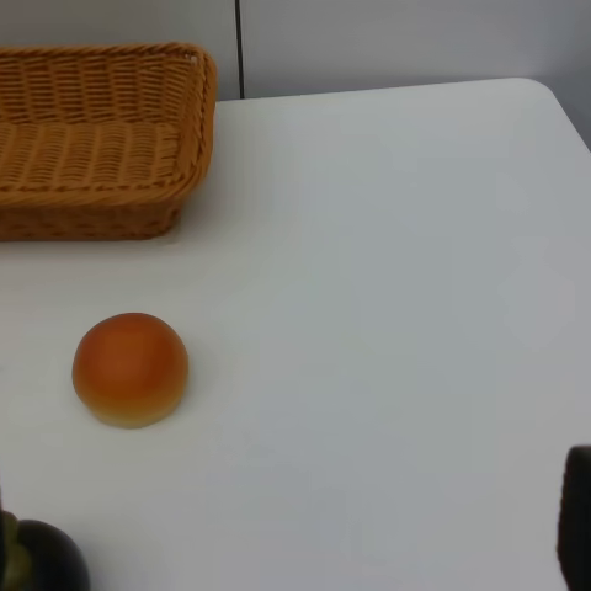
<question>To put the peach where the tan basket at (38, 222) is, should it go right or left in the photo?</question>
<answer>left</answer>
<question>In this photo, would you say the tan basket at (38, 222) is down or up from the peach?</question>
<answer>up</answer>
<question>Direction in the image for moving the peach to the mangosteen? Answer up or down.</question>
<answer>down</answer>
